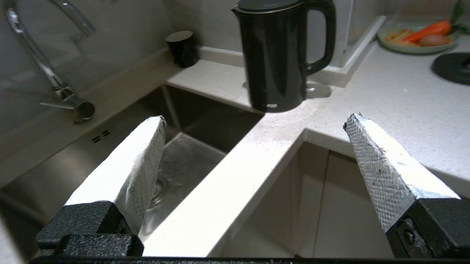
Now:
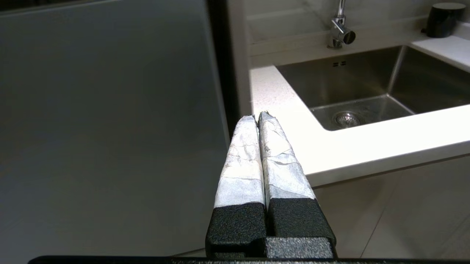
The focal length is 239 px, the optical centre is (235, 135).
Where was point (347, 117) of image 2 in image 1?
hidden
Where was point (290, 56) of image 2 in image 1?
hidden
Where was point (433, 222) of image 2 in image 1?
hidden
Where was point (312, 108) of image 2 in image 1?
hidden
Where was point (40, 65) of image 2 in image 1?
out of view
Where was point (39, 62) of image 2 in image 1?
out of view
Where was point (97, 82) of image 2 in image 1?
out of view
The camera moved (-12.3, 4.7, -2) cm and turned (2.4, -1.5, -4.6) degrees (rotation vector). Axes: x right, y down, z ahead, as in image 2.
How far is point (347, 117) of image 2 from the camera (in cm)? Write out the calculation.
In image 1: hidden, so can't triangulate
Depth: about 88.7 cm
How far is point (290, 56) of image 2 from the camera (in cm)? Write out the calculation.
In image 1: hidden, so can't triangulate
Depth: about 83.9 cm
